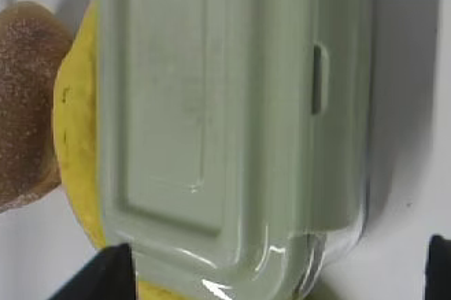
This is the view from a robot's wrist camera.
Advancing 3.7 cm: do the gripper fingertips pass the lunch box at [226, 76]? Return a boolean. false
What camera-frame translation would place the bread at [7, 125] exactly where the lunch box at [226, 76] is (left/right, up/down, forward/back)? 11.4 cm to the right, 1.0 cm up and 12.7 cm back
